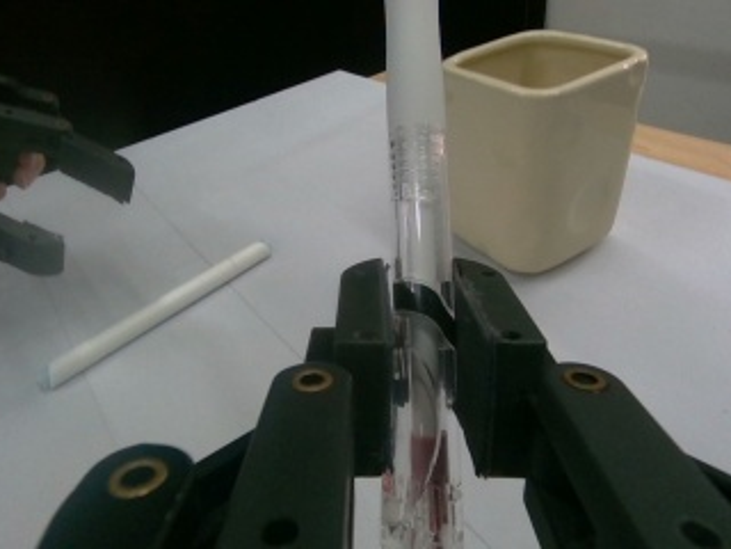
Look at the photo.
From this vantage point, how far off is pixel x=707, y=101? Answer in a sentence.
Pixel x=707, y=101 sits 142.6 cm from the camera.

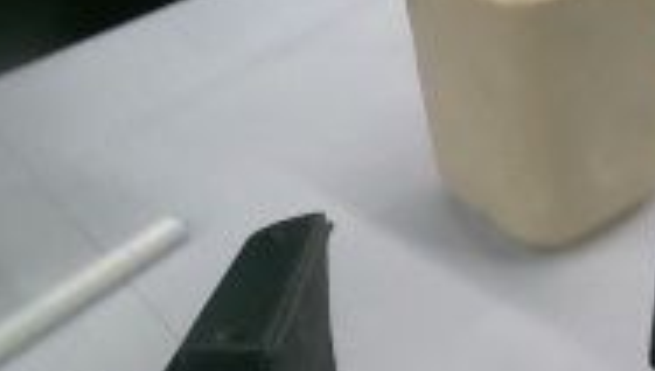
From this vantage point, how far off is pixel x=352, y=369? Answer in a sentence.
Pixel x=352, y=369 sits 26.5 cm from the camera.

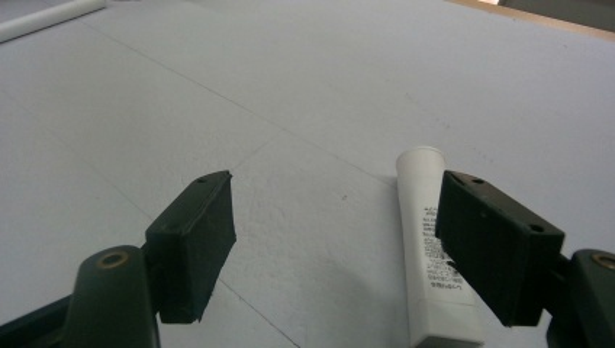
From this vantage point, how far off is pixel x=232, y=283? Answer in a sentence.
Pixel x=232, y=283 sits 13.2 cm from the camera.

